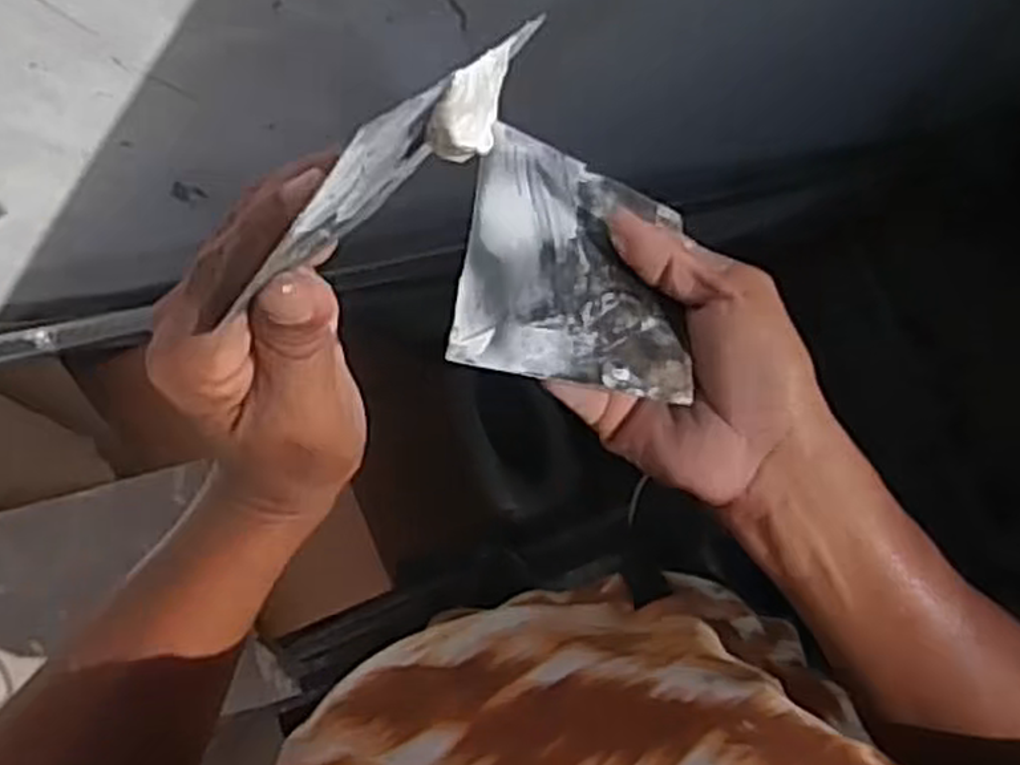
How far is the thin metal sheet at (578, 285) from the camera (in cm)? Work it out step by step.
Edges: (447, 340), (695, 384)
Physical span ≈ 9.9 cm
Apparent span = √((695 − 447)² + (384 − 340)²) = 252 px
Focal length ≈ 990 px
Depth = focal length × physical span / apparent span = 990 × 9.9 / 252 = 38.9 cm
